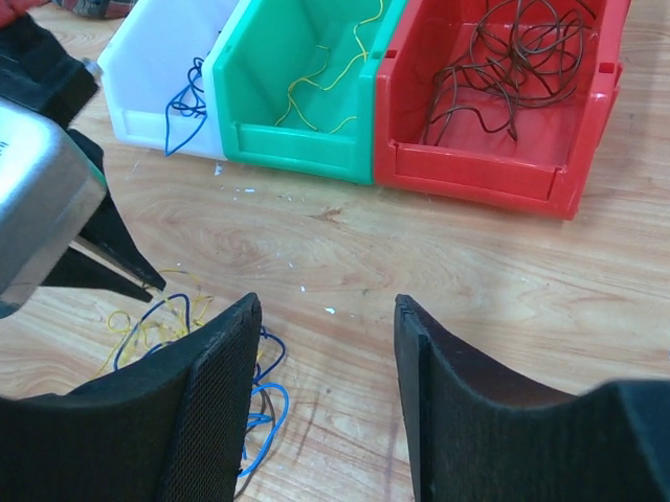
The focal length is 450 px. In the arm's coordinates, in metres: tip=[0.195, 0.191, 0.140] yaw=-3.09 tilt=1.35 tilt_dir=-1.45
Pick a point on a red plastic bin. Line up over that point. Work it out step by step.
Red plastic bin: pixel (525, 175)
Where the gripper would land: (405, 380)
Gap right in the picture ≈ 0.080 m
Gap up in the picture ≈ 0.098 m
Picture right, in the arm's axes = (cos(yaw), sin(yaw)) = (cos(-3.09), sin(-3.09)) = (-0.999, -0.052)
Picture up, in the arm's axes = (-sin(yaw), cos(yaw)) = (0.052, -0.999)
Move = gap right · picture right + gap up · picture up = 0.080 · (-0.999, -0.052) + 0.098 · (0.052, -0.999) = (-0.075, -0.102) m
Goal = tip + move = (0.195, 0.191) + (-0.075, -0.102) = (0.120, 0.089) m
Distance to move = √((-0.075)² + (-0.102)²) = 0.127 m
Lined up already (within 0.02 m)? 0.127 ≥ 0.02, so no
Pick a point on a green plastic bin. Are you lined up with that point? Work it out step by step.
Green plastic bin: pixel (274, 52)
Where the gripper would land: (405, 380)
Gap right in the picture ≈ -0.078 m
Gap up in the picture ≈ 0.241 m
Picture right, in the arm's axes = (cos(yaw), sin(yaw)) = (cos(-3.09), sin(-3.09)) = (-0.999, -0.052)
Picture up, in the arm's axes = (-sin(yaw), cos(yaw)) = (0.052, -0.999)
Move = gap right · picture right + gap up · picture up = -0.078 · (-0.999, -0.052) + 0.241 · (0.052, -0.999) = (0.090, -0.237) m
Goal = tip + move = (0.195, 0.191) + (0.090, -0.237) = (0.285, -0.046) m
Distance to move = √(0.090² + (-0.237)²) = 0.254 m
Lined up (within 0.02 m)? 0.254 ≥ 0.02, so no
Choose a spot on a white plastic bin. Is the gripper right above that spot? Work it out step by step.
White plastic bin: pixel (166, 33)
Where the gripper would land: (405, 380)
Gap right in the picture ≈ -0.184 m
Gap up in the picture ≈ 0.297 m
Picture right, in the arm's axes = (cos(yaw), sin(yaw)) = (cos(-3.09), sin(-3.09)) = (-0.999, -0.052)
Picture up, in the arm's axes = (-sin(yaw), cos(yaw)) = (0.052, -0.999)
Move = gap right · picture right + gap up · picture up = -0.184 · (-0.999, -0.052) + 0.297 · (0.052, -0.999) = (0.199, -0.287) m
Goal = tip + move = (0.195, 0.191) + (0.199, -0.287) = (0.394, -0.096) m
Distance to move = √(0.199² + (-0.287)²) = 0.349 m
Lined up (within 0.02 m)? 0.349 ≥ 0.02, so no
